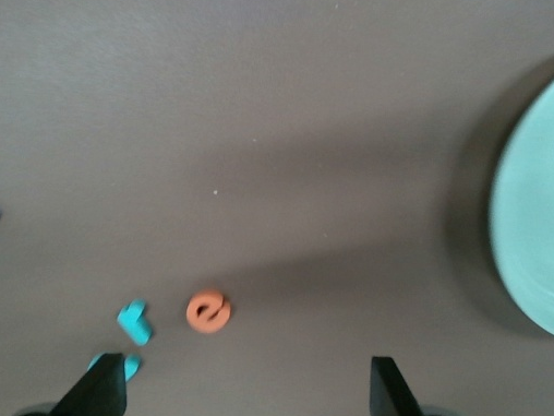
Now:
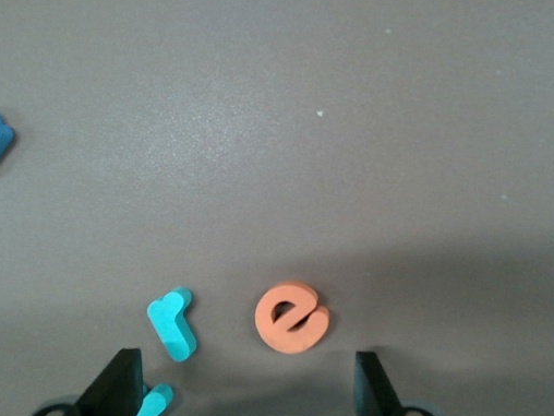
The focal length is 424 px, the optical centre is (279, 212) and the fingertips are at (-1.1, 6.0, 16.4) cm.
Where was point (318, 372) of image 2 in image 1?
[226, 340]
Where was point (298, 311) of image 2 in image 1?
[211, 310]
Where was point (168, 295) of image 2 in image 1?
[130, 306]
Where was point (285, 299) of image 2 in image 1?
[203, 303]
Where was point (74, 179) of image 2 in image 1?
[50, 238]
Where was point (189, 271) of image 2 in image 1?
[141, 287]
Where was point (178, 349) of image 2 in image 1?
[140, 339]
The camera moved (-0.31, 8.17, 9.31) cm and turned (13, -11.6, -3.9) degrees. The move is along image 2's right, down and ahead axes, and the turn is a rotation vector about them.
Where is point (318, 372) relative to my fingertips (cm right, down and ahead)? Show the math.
Match in image 1: (226, 340)
Lens distortion: small
Without the rotation = (226, 340) rotated by (-13, 11.6, 3.9) degrees = (299, 452)
Disparity in y = 452 - 372 = 80 px
Pixels from centre = 452 - 212 = 240 px
Depth = (focal length * move down - pixels from centre * move ahead) / disparity = (424 * 8.17 - 240 * 9.31) / 80 = (3464.08 - 2234.4) / 80 = 1229.68 / 80 = 15.4 cm
Right of the camera = (x - centre x) * depth / focal length = (318 - 279) * 15.4 / 424 = 1.4 cm
Down from the camera = (y - centre y) * depth / focal length = (372 - 212) * 15.4 / 424 = 5.8 cm
From the fingertips = (right, down, depth) - fingertips = (1.4, 5.8, 15.4) - (-1.1, 6.0, 16.4) = (2.5, -0.2, -1.0) cm
Between the fingers? maybe
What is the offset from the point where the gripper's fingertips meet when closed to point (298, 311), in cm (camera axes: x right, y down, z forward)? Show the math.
Match in image 1: (211, 310)
Lens distortion: small
Without the rotation = (211, 310) rotated by (-13, 11.6, 3.9) degrees = (285, 415)
Disparity in y = 415 - 311 = 104 px
Pixels from centre = 415 - 212 = 203 px
Depth = (focal length * move down - pixels from centre * move ahead) / disparity = (424 * 8.17 - 203 * 9.31) / 104 = (3464.08 - 1889.93) / 104 = 1574.15 / 104 = 15.1 cm
Right of the camera = (x - centre x) * depth / focal length = (298 - 279) * 15.1 / 424 = 0.7 cm
Down from the camera = (y - centre y) * depth / focal length = (311 - 212) * 15.1 / 424 = 3.5 cm
From the fingertips = (right, down, depth) - fingertips = (0.7, 3.5, 15.1) - (-1.1, 6.0, 16.4) = (1.8, -2.5, -1.3) cm
Between the fingers? no
